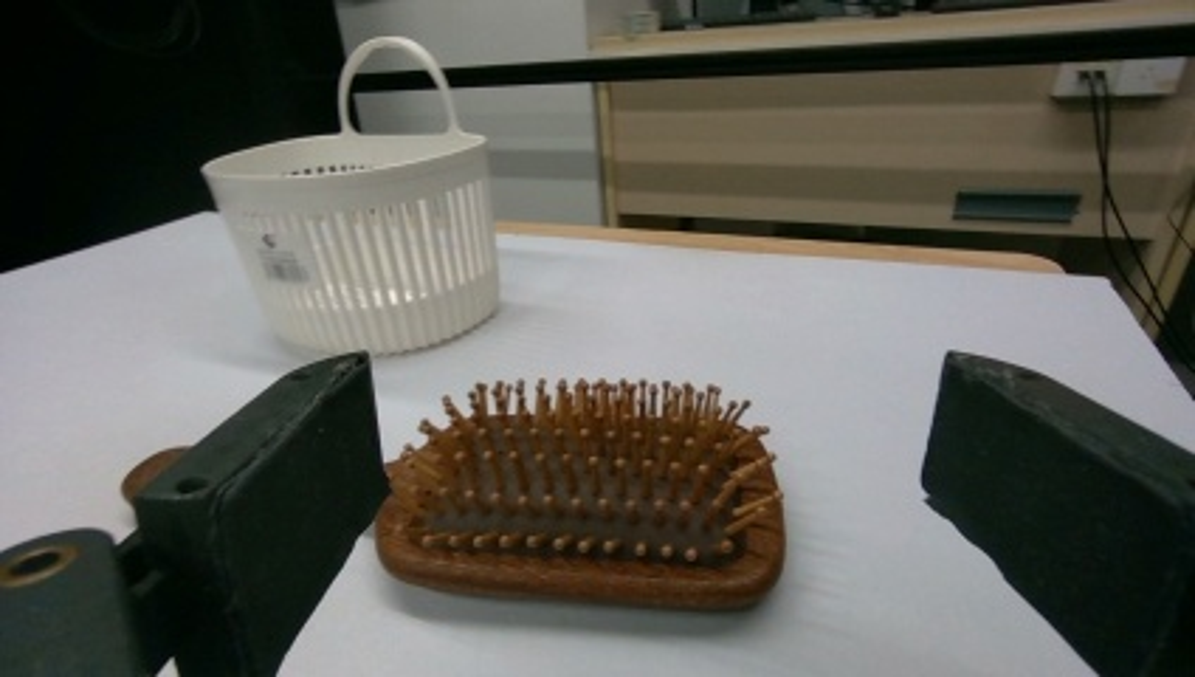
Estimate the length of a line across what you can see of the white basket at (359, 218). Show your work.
Actual size ≈ 14.4 cm
Opposite edges: (245, 272), (484, 152)
Size in pixels = √((484 - 245)² + (272 - 152)²) = 267 px
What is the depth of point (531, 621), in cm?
17.9
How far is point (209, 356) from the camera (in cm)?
35.3
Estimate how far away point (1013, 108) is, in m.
1.18
